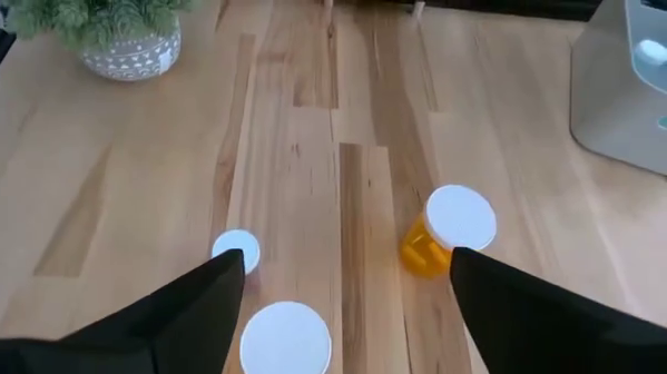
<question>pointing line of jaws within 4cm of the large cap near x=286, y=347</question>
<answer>No.</answer>
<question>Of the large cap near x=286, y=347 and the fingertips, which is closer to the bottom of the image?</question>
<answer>The large cap near x=286, y=347.</answer>
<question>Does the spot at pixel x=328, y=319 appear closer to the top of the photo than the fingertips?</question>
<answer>No.</answer>
